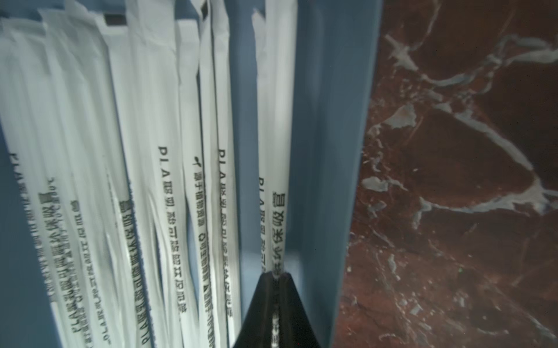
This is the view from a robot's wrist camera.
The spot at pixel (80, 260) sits 105 millimeters from the camera.
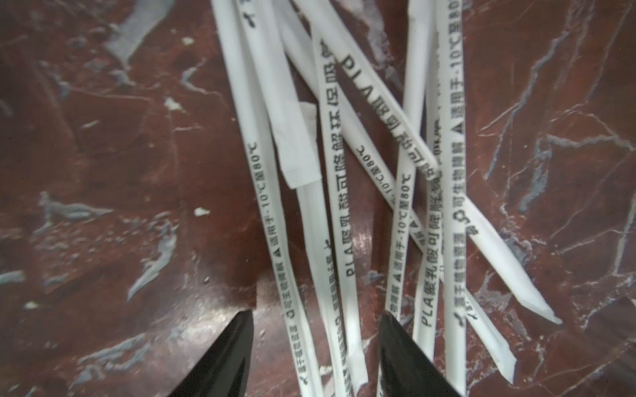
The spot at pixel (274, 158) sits 94 millimeters from the camera.
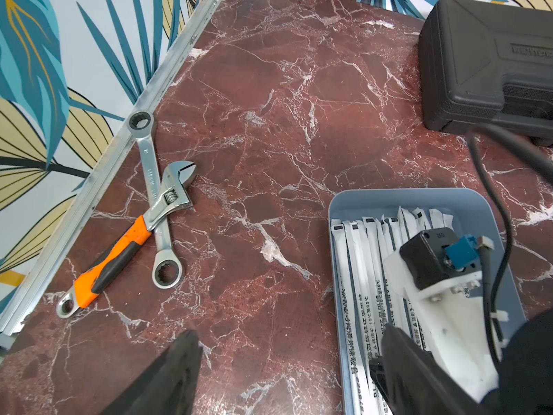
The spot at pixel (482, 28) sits 301 millimeters from the camera.
